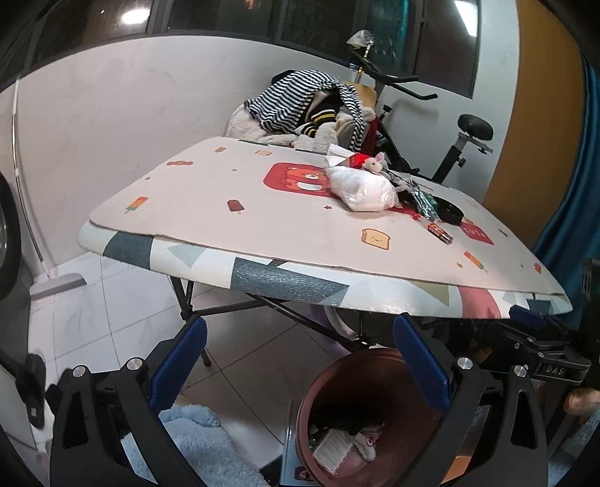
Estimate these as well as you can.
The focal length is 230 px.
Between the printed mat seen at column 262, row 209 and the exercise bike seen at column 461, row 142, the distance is 110.9 centimeters.
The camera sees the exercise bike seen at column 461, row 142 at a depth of 84.1 centimeters.
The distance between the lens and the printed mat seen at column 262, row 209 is 32.0 centimeters.
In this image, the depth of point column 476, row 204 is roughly 59.2 centimeters.
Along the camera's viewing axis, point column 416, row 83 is 106.5 centimeters out.
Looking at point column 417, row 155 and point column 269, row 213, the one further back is point column 417, row 155.
